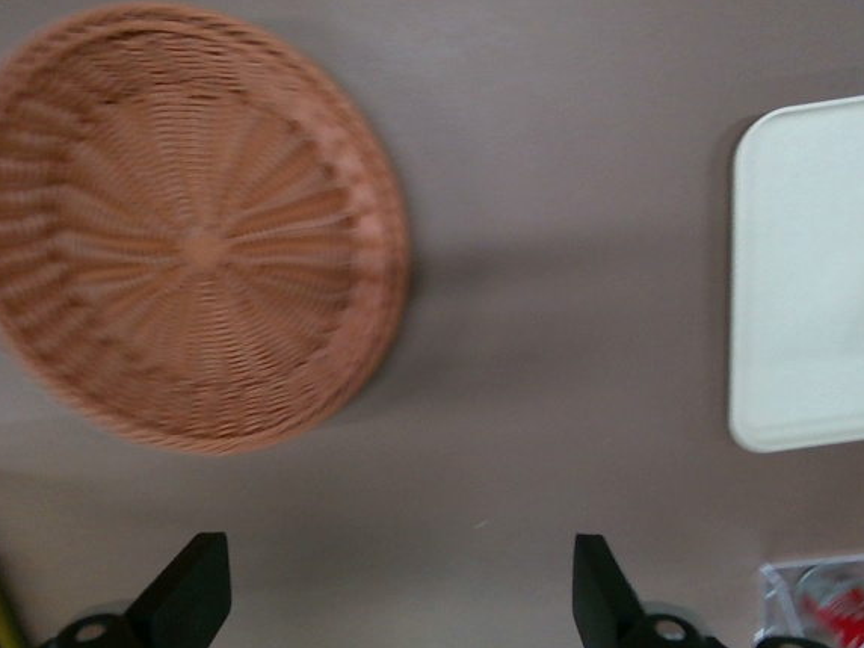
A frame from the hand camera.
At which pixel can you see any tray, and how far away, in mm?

x=839, y=274, 442 millimeters

